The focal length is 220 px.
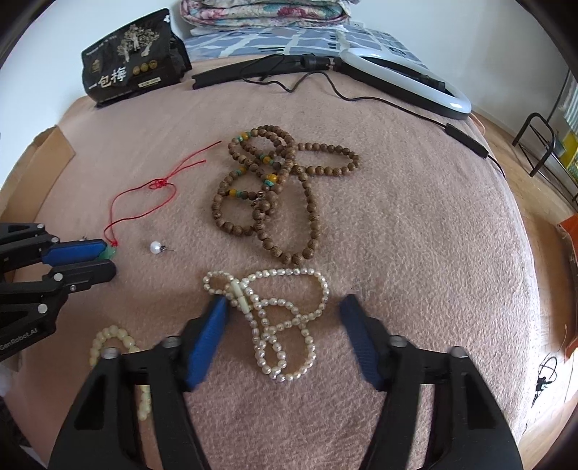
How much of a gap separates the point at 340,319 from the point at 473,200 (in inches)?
6.69

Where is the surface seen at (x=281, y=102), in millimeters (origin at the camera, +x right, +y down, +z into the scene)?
(-4, -155, 215)

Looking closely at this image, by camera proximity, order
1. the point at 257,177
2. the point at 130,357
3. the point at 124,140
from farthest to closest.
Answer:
the point at 124,140, the point at 257,177, the point at 130,357

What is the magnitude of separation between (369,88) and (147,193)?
30.1cm

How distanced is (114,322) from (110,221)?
0.285 ft

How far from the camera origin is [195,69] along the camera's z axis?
0.295m

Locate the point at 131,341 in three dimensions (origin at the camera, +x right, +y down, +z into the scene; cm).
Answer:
(-9.4, 6.2, 10.2)

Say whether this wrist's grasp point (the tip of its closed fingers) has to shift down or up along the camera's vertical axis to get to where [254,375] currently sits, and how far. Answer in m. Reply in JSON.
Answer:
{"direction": "down", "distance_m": 0.033}

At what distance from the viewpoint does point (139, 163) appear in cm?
17.7

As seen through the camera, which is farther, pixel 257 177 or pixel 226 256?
pixel 257 177

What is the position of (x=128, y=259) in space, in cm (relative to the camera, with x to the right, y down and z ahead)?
(-11.1, 1.3, 13.0)

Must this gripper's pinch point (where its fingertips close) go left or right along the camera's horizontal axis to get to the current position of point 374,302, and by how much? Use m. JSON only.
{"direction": "right", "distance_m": 0.049}

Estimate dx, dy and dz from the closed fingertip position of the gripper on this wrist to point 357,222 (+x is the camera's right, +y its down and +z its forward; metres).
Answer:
(0.046, -0.048, 0.010)

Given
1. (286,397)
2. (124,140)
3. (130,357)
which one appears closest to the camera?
(130,357)

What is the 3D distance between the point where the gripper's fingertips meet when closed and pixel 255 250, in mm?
36

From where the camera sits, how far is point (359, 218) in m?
0.140

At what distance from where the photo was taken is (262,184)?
0.155 m

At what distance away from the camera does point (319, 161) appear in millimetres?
167

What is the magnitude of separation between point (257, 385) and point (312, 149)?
172 millimetres

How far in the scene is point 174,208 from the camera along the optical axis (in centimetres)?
14.8

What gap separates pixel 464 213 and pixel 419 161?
0.210 ft

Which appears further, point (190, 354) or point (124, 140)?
point (124, 140)

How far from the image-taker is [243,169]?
16.0 centimetres

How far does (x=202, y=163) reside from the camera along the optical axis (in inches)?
6.64

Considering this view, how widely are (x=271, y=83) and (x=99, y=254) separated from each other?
0.899ft

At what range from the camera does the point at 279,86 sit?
0.779 feet

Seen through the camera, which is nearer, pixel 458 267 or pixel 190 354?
pixel 190 354
